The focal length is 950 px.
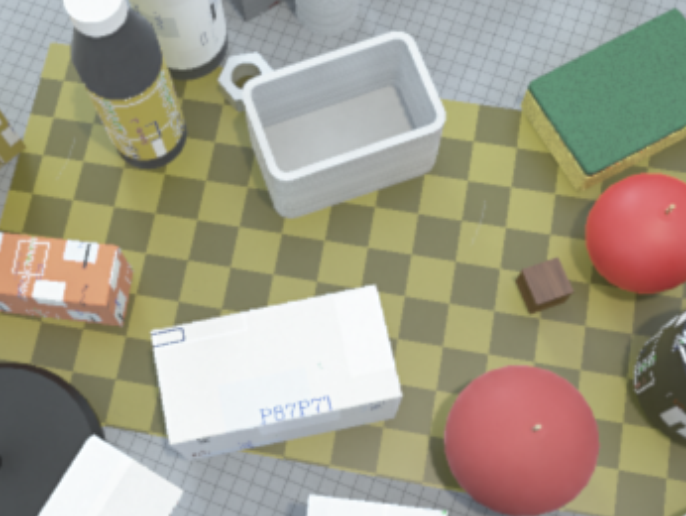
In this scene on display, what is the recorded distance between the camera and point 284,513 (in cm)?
55.6

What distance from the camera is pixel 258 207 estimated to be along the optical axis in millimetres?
619

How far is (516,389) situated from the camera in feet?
1.670

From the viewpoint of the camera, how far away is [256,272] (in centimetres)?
60.4

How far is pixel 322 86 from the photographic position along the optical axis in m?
0.611

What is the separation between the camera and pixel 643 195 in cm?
55.5

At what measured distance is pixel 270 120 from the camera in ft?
2.056

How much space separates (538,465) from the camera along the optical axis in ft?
1.619

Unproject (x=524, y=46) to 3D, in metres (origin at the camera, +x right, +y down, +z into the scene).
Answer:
(0.121, -0.141, 0.658)

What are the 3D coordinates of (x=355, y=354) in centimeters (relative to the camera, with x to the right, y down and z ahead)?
(0.7, 5.2, 51.4)
